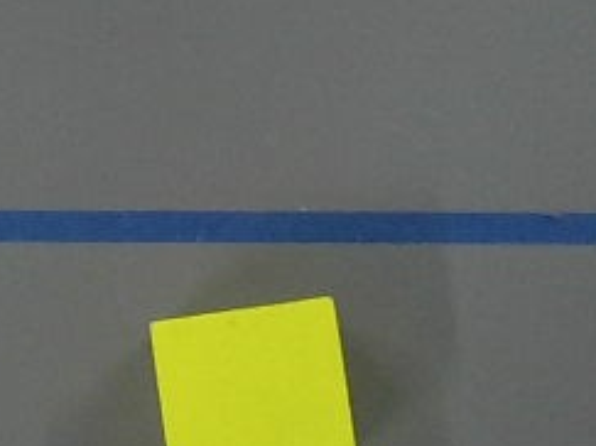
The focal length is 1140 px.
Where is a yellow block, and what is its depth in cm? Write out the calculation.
Location: (253, 390)
Opposite edges: (164, 416), (346, 390)
Size in the image = √((346 − 164)² + (416 − 390)²) = 184 px
Real size ≈ 4.9 cm
Depth = focal length × real size ÷ size in the image = 1140 × 4.9 ÷ 184 = 30.4 cm
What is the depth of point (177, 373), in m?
0.307
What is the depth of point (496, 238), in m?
0.354
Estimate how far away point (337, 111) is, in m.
0.357
